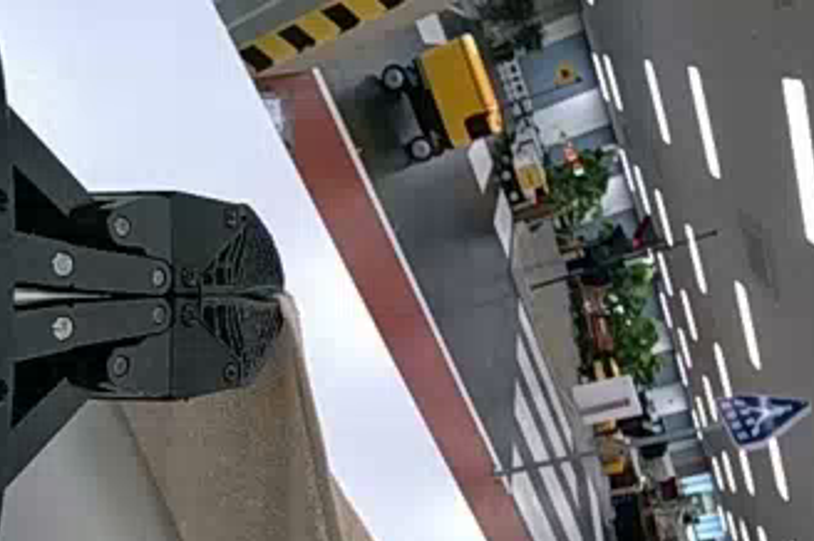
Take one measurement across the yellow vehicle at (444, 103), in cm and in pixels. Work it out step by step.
Physical span: about 69.8 cm
Endpoints: (425, 53), (460, 146)
Apparent span = sqrt((460 - 425)^2 + (146 - 53)^2) = 99 px
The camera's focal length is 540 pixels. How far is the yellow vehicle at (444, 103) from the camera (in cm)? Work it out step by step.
Distance = focal length * physical span / apparent span = 540 * 69.8 / 99 = 380.7 cm
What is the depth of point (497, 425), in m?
4.186
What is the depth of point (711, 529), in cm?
934.6
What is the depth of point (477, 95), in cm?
389.8
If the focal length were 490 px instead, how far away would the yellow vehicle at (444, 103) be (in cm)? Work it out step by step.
Distance = focal length * physical span / apparent span = 490 * 69.8 / 99 = 345.5 cm
